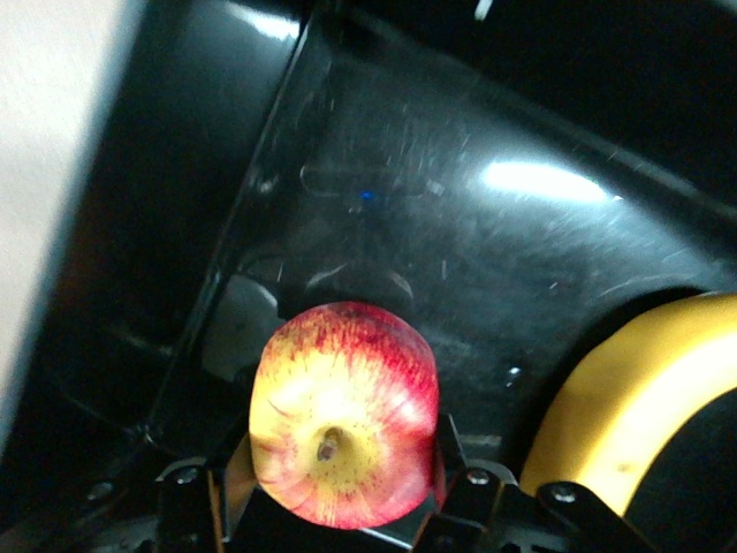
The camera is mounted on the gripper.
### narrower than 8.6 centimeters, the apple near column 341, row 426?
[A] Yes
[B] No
A

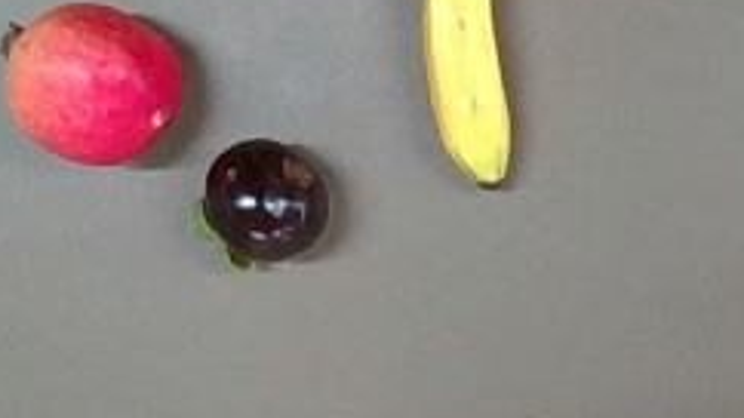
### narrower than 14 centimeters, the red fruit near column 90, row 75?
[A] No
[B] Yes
B

